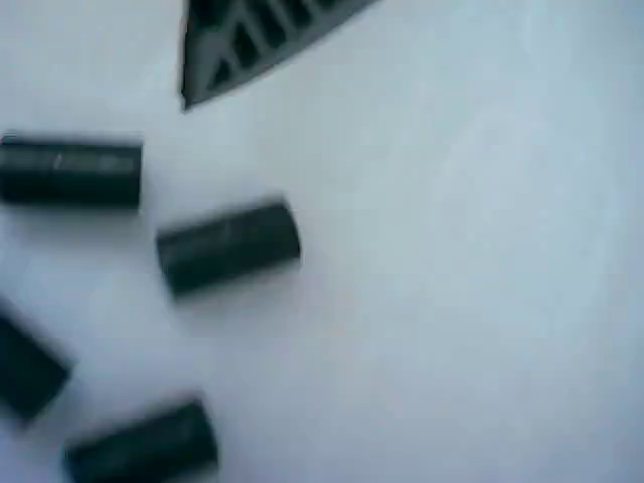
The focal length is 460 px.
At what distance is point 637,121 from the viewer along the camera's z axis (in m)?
0.250

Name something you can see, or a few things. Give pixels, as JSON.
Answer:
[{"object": "sleeves", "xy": [228, 247]}]
